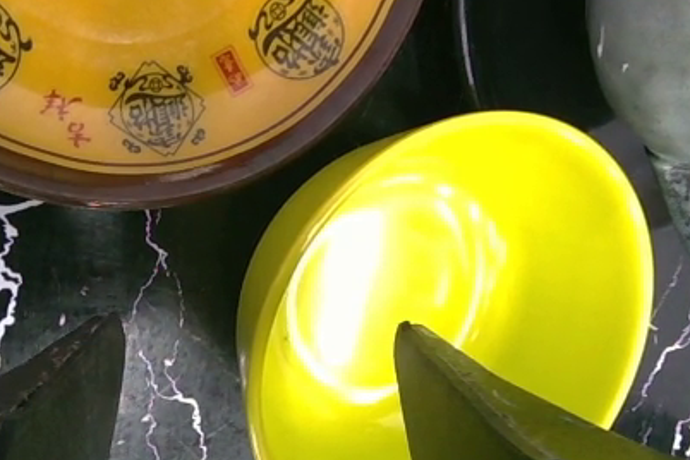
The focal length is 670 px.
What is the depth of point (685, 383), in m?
0.275
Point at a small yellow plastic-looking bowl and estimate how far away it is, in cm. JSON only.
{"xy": [488, 227], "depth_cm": 19.7}
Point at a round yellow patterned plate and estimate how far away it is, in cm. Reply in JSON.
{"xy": [103, 21], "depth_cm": 15.1}
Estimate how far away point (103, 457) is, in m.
0.133
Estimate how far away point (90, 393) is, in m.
0.121
